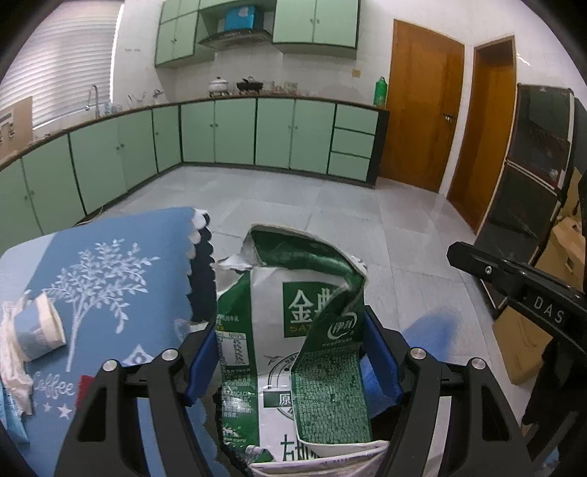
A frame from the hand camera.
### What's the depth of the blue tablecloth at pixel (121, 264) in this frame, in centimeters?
23.3

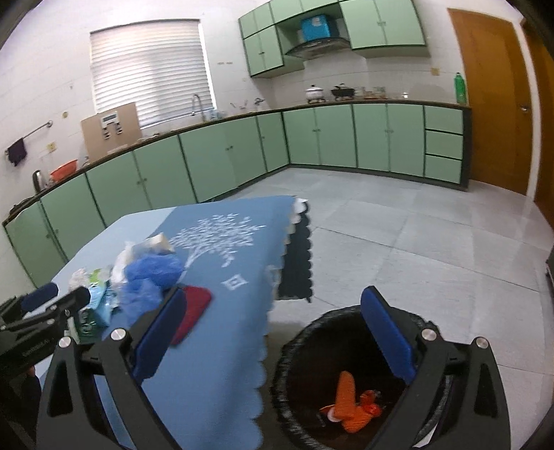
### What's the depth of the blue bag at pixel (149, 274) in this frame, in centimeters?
22.3

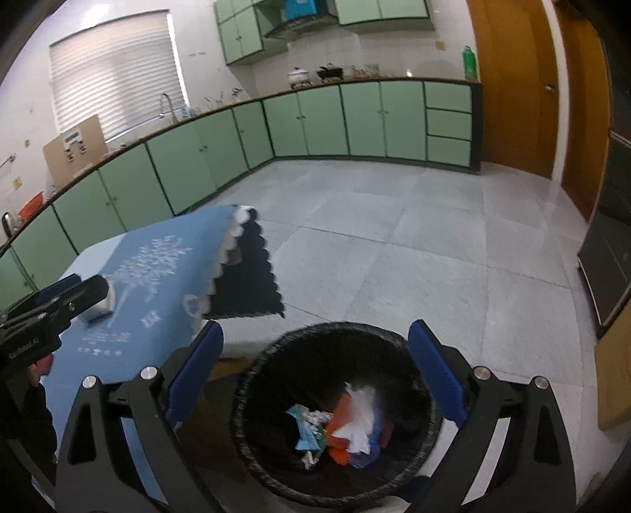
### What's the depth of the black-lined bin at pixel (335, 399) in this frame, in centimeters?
48.9

